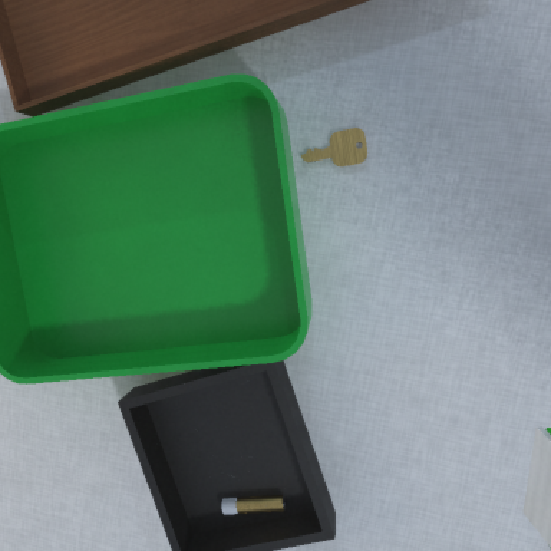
Prompt: How far is it from the fingertips to the tray seen at (137, 234)? (in centimetres) Roughly is fine.
Response: 30 cm

Prompt: Along the viewing direction, how far away is the tray seen at (228, 458)? (in centimetres) Roughly is fine.
Response: 38 cm

Prompt: What is the forward (approach-axis) distance from the jaw tips to the battery? (in centimetres) Roughly is fine.
Response: 24 cm

Prompt: How far in front of the tool tip does the key sit along the gripper's pointing direction, ignoring sideways offset? (in centimetres) Roughly is fine.
Response: 27 cm

Prompt: What's the distance from the claw tips to point (114, 66)? (in centimetres) Roughly is fine.
Response: 33 cm

Prompt: Distance from the end of the fingers to point (368, 373), please. (in centimetres) Roughly is fine.
Response: 29 cm

Prompt: Looking at the gripper, is the key off to its left or its right?
Response: Right

